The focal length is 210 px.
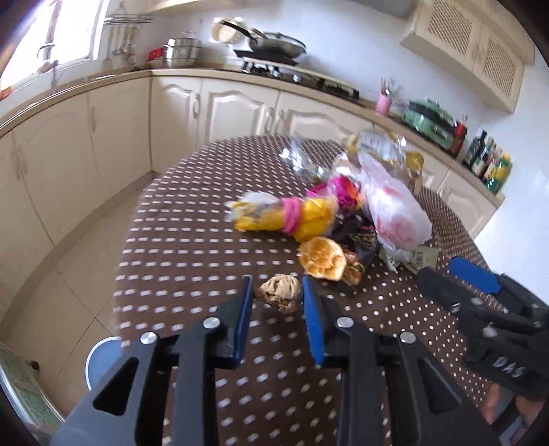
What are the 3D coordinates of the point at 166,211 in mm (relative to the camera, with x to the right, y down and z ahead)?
(-101, -16, 175)

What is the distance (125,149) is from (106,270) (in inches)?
27.32

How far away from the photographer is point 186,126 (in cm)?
98.2

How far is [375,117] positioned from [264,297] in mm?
843

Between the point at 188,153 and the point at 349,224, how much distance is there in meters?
1.14

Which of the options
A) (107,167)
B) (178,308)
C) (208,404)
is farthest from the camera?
(107,167)

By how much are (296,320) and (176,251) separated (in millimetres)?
100

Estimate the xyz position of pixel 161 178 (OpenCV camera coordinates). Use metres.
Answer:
(-0.131, -0.057, 0.212)

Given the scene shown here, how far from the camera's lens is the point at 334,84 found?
0.89m

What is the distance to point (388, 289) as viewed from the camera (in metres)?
0.16

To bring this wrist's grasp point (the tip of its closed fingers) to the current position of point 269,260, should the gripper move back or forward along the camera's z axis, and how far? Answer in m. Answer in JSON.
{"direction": "forward", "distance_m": 0.029}

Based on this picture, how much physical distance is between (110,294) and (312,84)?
1397 millimetres

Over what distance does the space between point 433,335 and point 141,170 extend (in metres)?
1.54

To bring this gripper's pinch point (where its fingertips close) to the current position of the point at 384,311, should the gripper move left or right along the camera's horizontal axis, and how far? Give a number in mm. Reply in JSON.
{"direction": "right", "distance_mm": 87}

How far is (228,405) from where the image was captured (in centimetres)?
8.0

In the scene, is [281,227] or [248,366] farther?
[281,227]

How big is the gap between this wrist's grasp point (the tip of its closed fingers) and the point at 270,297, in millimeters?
12

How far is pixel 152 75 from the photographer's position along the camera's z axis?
813mm

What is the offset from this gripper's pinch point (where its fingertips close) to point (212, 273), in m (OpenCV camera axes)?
(-0.044, -0.004, 0.010)

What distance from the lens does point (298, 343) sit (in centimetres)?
11.6

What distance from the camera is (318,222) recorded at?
173 millimetres

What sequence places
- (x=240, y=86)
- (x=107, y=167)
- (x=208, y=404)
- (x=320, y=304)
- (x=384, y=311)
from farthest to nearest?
(x=107, y=167) → (x=240, y=86) → (x=384, y=311) → (x=320, y=304) → (x=208, y=404)

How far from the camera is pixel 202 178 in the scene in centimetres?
22.4

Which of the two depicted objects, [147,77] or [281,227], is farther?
[147,77]

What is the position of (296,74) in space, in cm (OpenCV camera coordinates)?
(9.8, -75.1, 82.1)

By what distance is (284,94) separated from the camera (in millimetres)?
748

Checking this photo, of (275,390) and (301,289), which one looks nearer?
(275,390)
